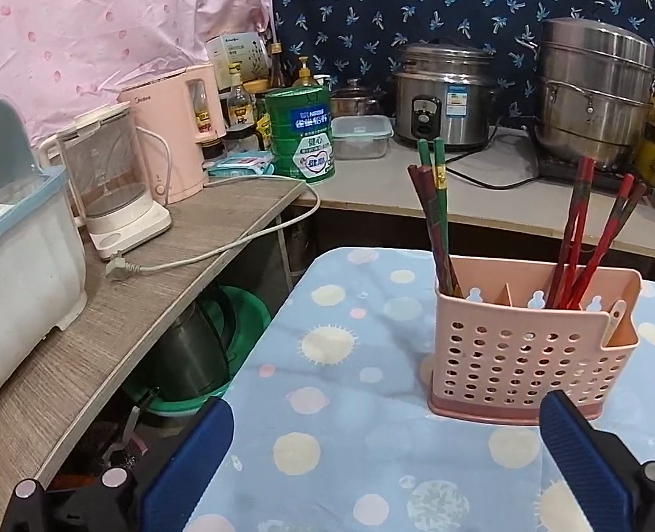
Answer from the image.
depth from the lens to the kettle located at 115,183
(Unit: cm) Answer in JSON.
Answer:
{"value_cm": 63.3}
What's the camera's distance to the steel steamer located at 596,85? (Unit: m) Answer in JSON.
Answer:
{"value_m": 0.532}
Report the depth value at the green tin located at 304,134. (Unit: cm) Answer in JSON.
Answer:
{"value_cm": 68.2}
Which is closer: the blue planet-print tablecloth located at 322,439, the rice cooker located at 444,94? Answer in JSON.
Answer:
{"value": "blue planet-print tablecloth"}
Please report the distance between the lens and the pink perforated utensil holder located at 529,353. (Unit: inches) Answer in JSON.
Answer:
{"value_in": 10.1}
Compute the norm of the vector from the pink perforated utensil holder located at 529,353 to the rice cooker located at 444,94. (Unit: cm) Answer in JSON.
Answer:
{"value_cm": 68.6}
